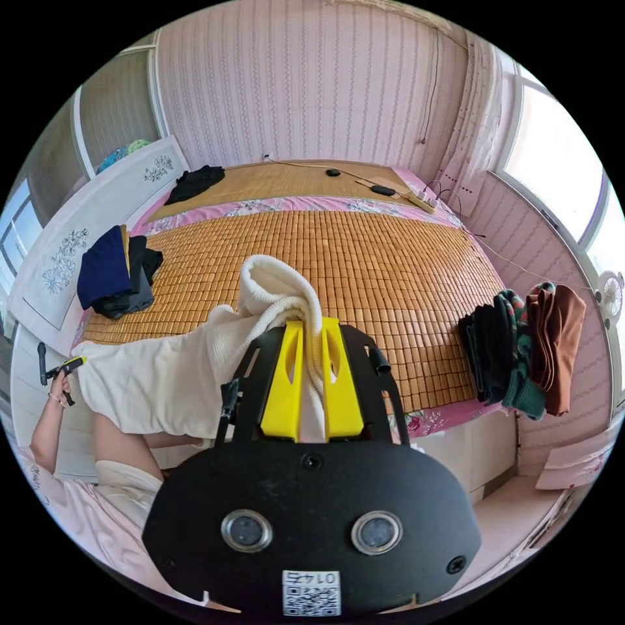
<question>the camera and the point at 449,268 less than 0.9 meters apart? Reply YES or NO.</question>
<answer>YES.</answer>
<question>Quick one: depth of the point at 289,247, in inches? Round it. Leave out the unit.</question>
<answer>23</answer>
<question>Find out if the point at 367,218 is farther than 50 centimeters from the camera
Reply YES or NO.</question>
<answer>YES.</answer>
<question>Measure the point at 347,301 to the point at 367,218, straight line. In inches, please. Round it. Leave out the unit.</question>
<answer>18</answer>
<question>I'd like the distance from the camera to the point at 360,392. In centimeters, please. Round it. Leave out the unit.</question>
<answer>7</answer>
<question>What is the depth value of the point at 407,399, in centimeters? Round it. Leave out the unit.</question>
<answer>35</answer>
